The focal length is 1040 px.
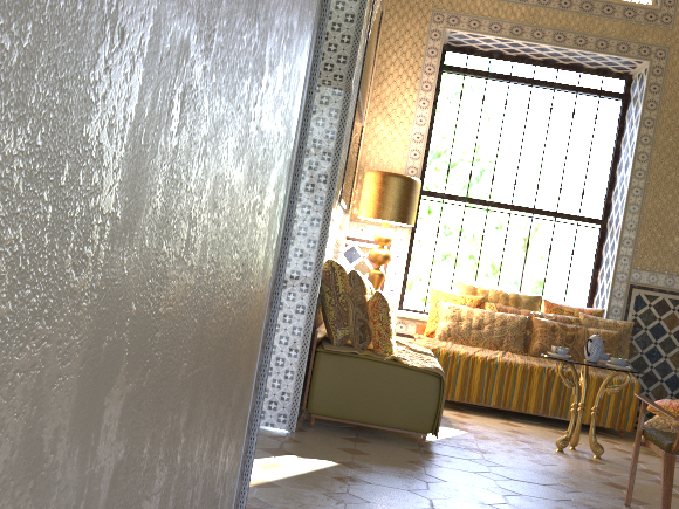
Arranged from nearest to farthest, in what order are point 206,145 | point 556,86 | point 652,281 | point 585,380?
1. point 206,145
2. point 585,380
3. point 652,281
4. point 556,86

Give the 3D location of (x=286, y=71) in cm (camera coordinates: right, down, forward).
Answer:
(-24, -82, 469)

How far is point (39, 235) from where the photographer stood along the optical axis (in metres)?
1.76

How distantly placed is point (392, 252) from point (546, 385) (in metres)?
2.86

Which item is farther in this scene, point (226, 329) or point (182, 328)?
point (226, 329)

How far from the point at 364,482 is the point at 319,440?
1484mm

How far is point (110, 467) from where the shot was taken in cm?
256

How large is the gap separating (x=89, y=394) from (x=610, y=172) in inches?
539

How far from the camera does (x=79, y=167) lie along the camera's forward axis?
1.91 metres

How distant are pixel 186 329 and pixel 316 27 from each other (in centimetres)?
278

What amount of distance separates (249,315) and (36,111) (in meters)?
3.25

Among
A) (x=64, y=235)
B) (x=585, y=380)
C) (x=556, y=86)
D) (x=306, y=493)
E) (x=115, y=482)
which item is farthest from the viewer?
(x=556, y=86)

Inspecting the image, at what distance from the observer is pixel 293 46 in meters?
4.79

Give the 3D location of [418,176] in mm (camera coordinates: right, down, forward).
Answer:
(1084, -1074, 14230)

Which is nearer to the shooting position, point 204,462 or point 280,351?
point 204,462

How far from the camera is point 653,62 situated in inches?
556

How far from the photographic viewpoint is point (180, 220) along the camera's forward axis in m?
2.91

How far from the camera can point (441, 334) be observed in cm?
1342

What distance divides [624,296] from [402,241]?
10.2 ft

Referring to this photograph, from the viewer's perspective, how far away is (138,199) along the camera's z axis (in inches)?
94.2

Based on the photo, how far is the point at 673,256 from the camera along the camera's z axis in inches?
554

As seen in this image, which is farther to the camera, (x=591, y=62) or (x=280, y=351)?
(x=591, y=62)

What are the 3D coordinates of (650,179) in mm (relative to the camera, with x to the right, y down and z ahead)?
(4228, -1018, 14103)
